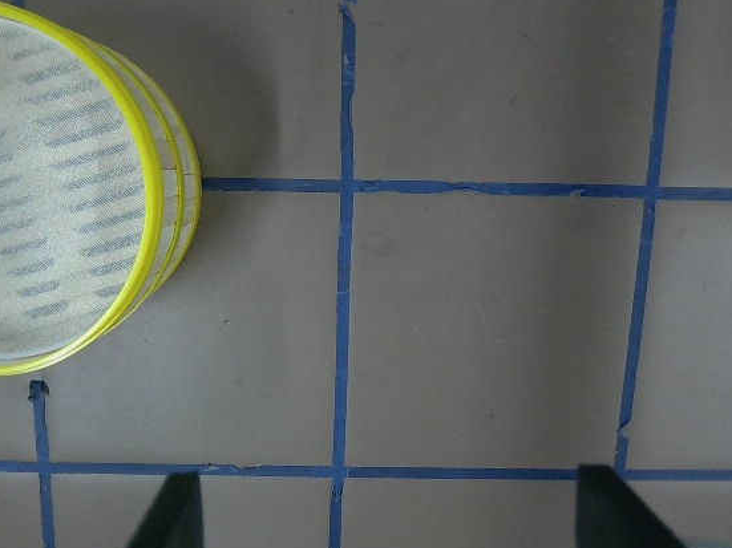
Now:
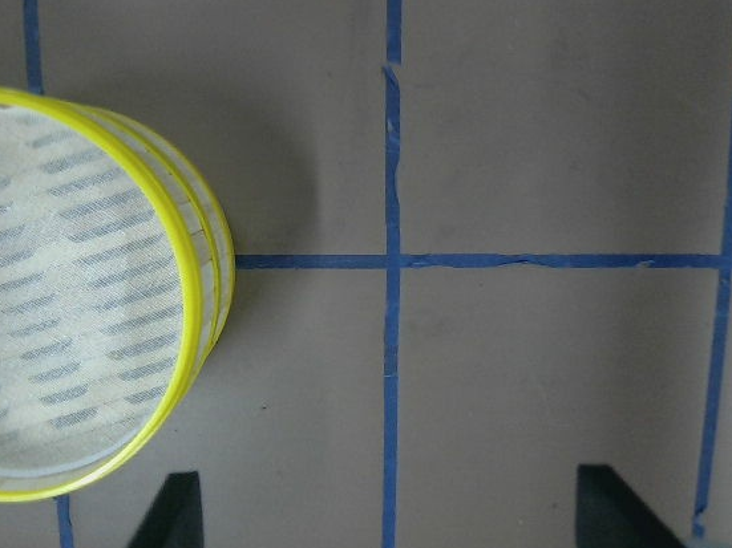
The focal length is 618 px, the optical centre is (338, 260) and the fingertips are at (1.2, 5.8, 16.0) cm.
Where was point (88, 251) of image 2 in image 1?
[63, 156]
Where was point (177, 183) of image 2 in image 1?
[146, 98]
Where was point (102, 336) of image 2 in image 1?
[75, 234]
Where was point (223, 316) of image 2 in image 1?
[189, 231]
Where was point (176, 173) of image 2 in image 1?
[145, 90]
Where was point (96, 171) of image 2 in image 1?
[71, 82]
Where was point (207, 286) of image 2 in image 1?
[168, 190]
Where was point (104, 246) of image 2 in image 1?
[77, 151]
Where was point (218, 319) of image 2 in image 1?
[182, 229]
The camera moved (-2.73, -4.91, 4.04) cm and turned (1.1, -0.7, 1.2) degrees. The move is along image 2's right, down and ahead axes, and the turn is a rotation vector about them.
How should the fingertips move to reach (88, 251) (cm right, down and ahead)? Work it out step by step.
In image 1: (63, 156)
Lens distortion: small
Corrected for the turn = (63, 156) rotated by (-1.1, 0.7, -1.2) degrees = (71, 174)
Disparity in y = 174 - 251 = -77 px
Pixels from centre = 174 - 260 = -86 px
Depth = (focal length · move down - pixels from centre · move ahead) / disparity = (618 · (-4.91) - (-86) · 4.04) / (-77) = (-3034.38 - (-347.44)) / (-77) = -2686.94 / (-77) = 34.9 cm
Right of the camera = (x - centre x) · depth / focal length = (88 - 338) · 34.9 / 618 = -14.1 cm
Down from the camera = (y - centre y) · depth / focal length = (251 - 260) · 34.9 / 618 = -0.5 cm
Offset = (right, down, depth) - fingertips = (-14.1, -0.5, 34.9) - (1.2, 5.8, 16.0) = (-15.3, -6.3, 18.9) cm
If I closed now, would that point be between the fingertips? no
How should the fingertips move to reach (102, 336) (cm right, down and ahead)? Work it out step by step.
In image 1: (75, 234)
Lens distortion: small
Corrected for the turn = (75, 234) rotated by (-1.1, 0.7, -1.2) degrees = (84, 251)
Disparity in y = 251 - 336 = -85 px
Pixels from centre = 251 - 260 = -9 px
Depth = (focal length · move down - pixels from centre · move ahead) / disparity = (618 · (-4.91) - (-9) · 4.04) / (-85) = (-3034.38 - (-36.36)) / (-85) = -2998.02 / (-85) = 35.3 cm
Right of the camera = (x - centre x) · depth / focal length = (102 - 338) · 35.3 / 618 = -13.5 cm
Down from the camera = (y - centre y) · depth / focal length = (336 - 260) · 35.3 / 618 = 4.3 cm
Offset = (right, down, depth) - fingertips = (-13.5, 4.3, 35.3) - (1.2, 5.8, 16.0) = (-14.7, -1.5, 19.3) cm
If I closed now, would that point be between the fingertips? no
